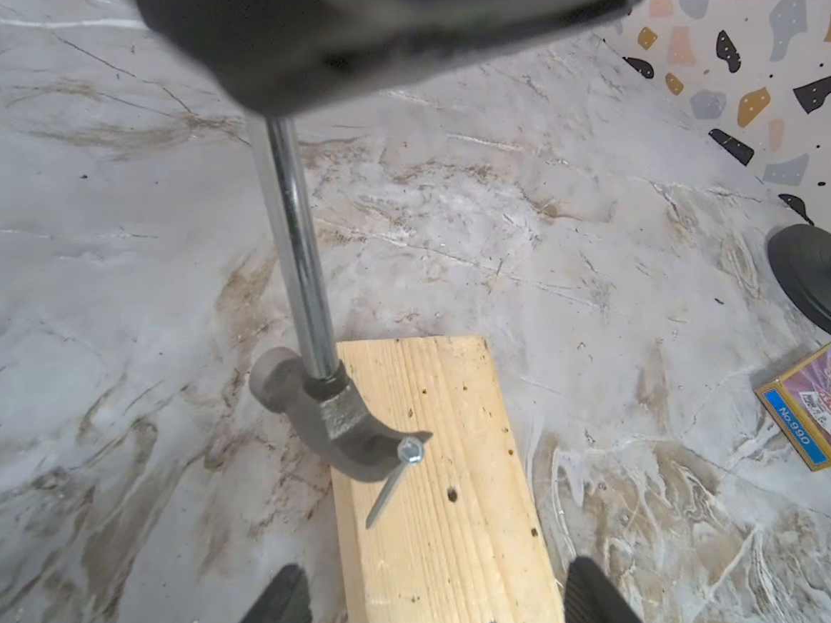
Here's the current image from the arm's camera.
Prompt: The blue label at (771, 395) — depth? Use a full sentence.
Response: The blue label at (771, 395) appears at a camera distance of 338 mm.

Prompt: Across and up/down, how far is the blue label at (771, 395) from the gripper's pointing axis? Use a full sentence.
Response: The alignment correction needed for the blue label at (771, 395) in the end effector's frame is 236 mm right and 113 mm down.

